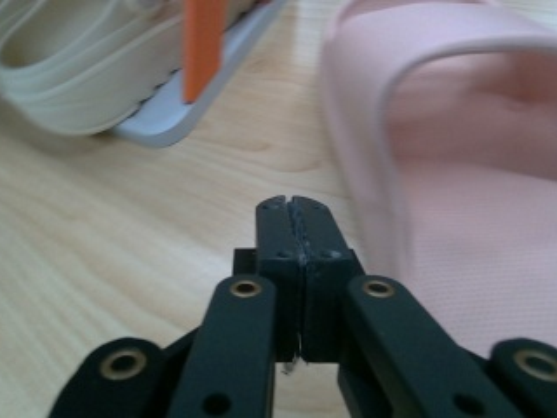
camera range to the spot at pixel (40,338): 19.0 centimeters
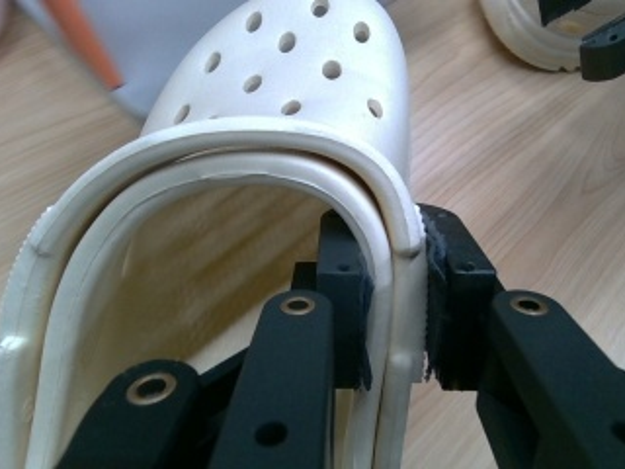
camera range to the spot at pixel (14,352): 8.8 centimeters
